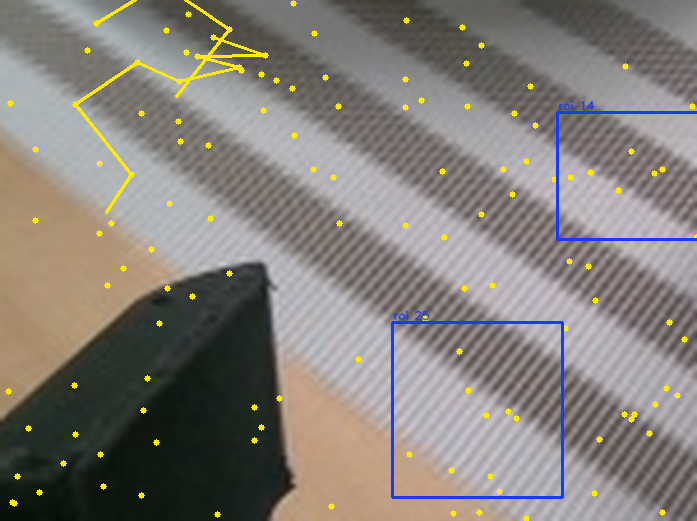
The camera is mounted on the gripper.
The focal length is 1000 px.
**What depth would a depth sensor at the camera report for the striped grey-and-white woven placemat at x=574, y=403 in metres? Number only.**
0.162

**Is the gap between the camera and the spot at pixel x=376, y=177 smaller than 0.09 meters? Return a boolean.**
False

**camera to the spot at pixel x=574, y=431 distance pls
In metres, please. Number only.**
0.160

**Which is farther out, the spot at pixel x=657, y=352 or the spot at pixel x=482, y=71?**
spot at pixel x=482, y=71

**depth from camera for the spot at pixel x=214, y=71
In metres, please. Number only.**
0.205

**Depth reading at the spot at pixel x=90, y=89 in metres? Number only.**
0.208

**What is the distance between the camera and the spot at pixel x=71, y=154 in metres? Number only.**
0.202

